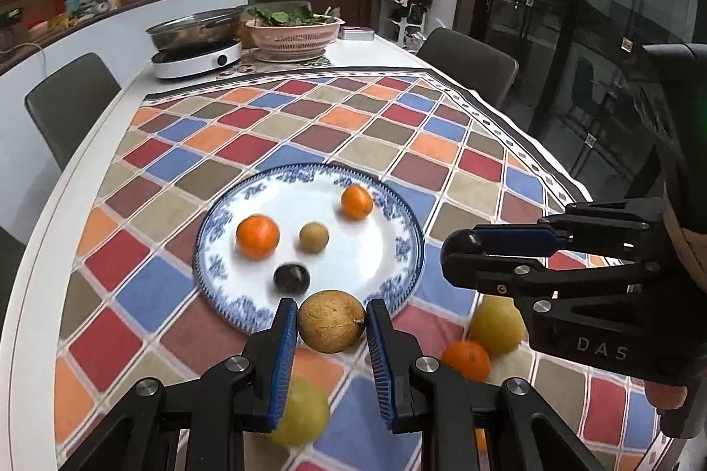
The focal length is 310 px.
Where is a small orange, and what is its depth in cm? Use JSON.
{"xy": [256, 232], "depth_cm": 25.8}
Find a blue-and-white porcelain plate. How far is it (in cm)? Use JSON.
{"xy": [372, 257], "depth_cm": 28.3}
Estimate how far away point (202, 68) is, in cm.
59.9
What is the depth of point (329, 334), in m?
0.106
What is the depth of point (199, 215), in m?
0.316
